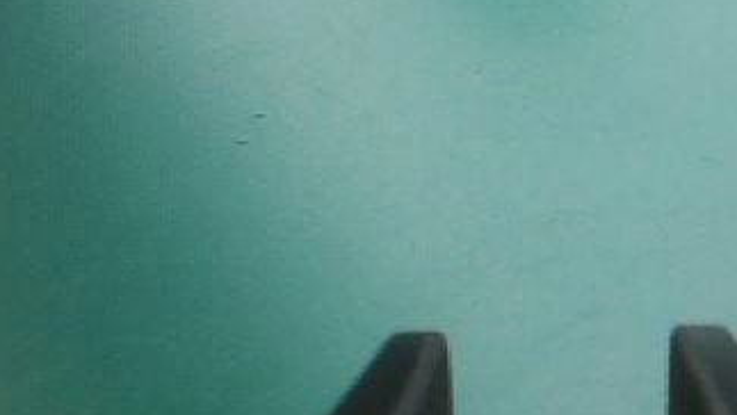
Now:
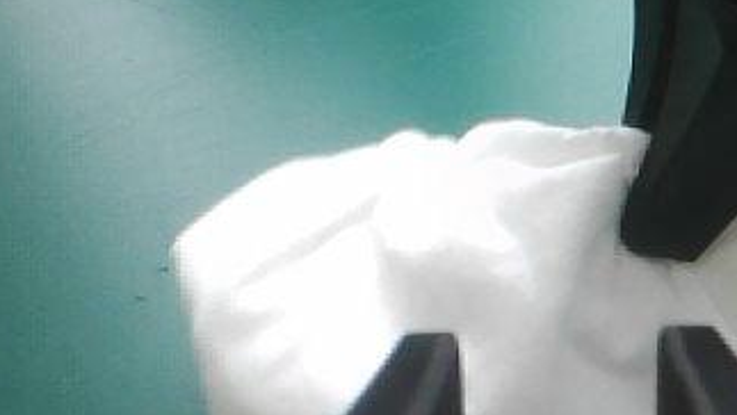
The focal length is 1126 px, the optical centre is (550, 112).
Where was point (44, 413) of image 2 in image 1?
[173, 245]
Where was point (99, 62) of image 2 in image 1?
out of view
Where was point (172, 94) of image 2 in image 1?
out of view
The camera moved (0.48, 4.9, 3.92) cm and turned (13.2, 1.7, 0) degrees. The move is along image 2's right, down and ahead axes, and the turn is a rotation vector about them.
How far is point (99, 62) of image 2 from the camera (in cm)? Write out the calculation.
Same point in image 1: out of view, so can't triangulate
Depth ≈ 47.8 cm
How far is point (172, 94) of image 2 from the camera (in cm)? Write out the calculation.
Same point in image 1: out of view, so can't triangulate
Depth ≈ 45.8 cm
